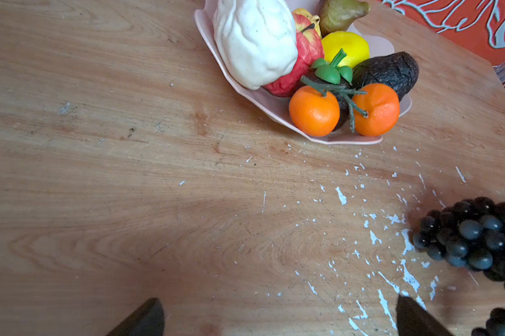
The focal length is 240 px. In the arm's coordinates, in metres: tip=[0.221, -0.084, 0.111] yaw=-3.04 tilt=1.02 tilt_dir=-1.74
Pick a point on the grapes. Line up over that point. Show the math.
Grapes: at (476, 233)
Spot straight below the gripper: (223, 310)
Gap right in the picture ≈ 0.227 m
Gap up in the picture ≈ 0.062 m
Picture right, in the arm's axes = (cos(yaw), sin(yaw)) = (cos(-3.04), sin(-3.04)) = (-0.995, -0.101)
Picture up, in the arm's axes = (-sin(yaw), cos(yaw)) = (0.101, -0.995)
Move = gap right * picture right + gap up * picture up = 0.227 * (-0.995, -0.101) + 0.062 * (0.101, -0.995) = (-0.220, -0.085) m
New position = tip + move = (0.221, -0.084) + (-0.220, -0.085) = (0.001, -0.169) m
Distance to move = sqrt((-0.220)^2 + (-0.085)^2) = 0.236 m
Already lined up (within 0.02 m)? 0.236 >= 0.02, so no
